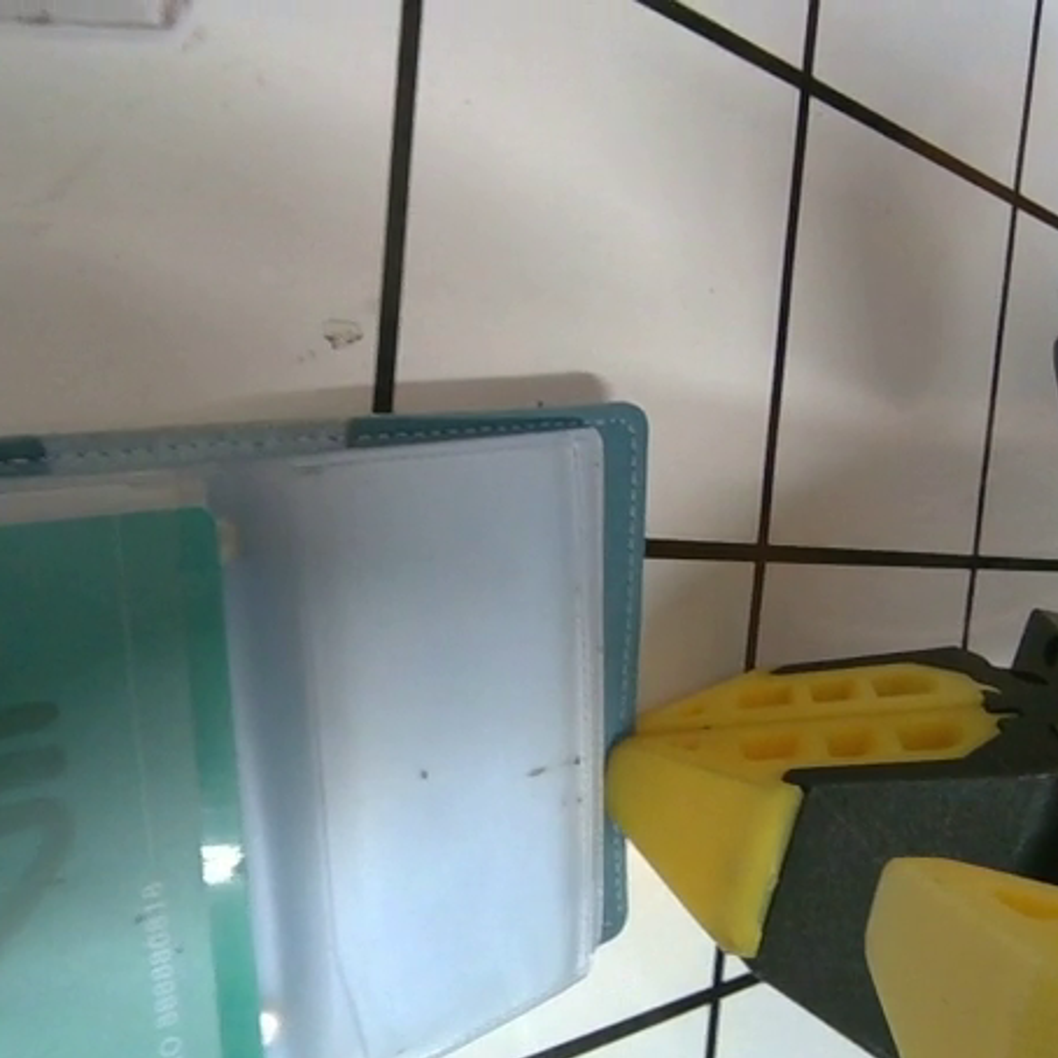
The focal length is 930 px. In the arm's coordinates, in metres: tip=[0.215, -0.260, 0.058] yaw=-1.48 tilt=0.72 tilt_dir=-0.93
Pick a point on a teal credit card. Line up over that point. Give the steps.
Teal credit card: at (5, 697)
Spot straight below the gripper: (257, 795)
Offset right in the image ≈ -0.032 m
Offset up in the image ≈ 0.018 m
Image right, in the arm's axes = (cos(yaw), sin(yaw)) = (cos(-1.48), sin(-1.48)) = (0.091, -0.996)
Image up, in the arm's axes = (-sin(yaw), cos(yaw)) = (0.996, 0.091)
Move = offset right × image right + offset up × image up = -0.032 × (0.091, -0.996) + 0.018 × (0.996, 0.091) = (0.015, 0.034) m
Target = tip + move = (0.215, -0.260) + (0.015, 0.034) = (0.230, -0.226) m
Length of the move = √(0.015² + 0.034²) = 0.037 m
Lined up before moving (within 0.02 m)? 0.037 ≥ 0.02, so no
